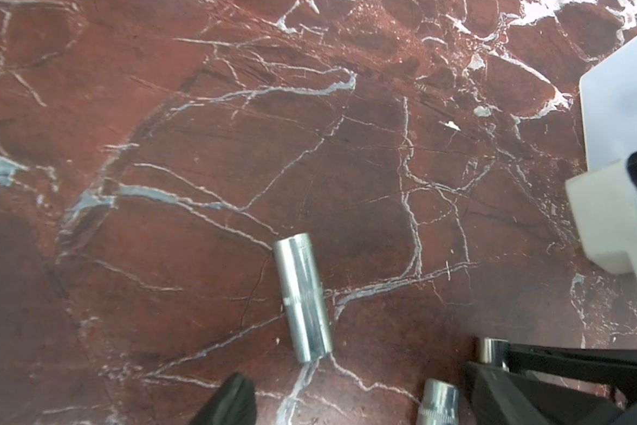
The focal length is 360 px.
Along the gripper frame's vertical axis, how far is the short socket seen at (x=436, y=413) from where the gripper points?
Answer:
down by 7.2 cm
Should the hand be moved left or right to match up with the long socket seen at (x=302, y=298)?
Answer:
left
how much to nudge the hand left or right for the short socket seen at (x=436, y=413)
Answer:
right by 3.3 cm
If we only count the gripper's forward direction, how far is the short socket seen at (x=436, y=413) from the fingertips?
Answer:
roughly 3.8 cm
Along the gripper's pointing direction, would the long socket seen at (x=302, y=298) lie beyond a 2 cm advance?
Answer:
yep
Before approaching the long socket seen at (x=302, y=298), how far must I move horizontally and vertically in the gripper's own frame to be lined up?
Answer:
left by 2.5 cm, then down by 2.1 cm
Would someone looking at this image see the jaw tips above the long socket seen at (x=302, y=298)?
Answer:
nope
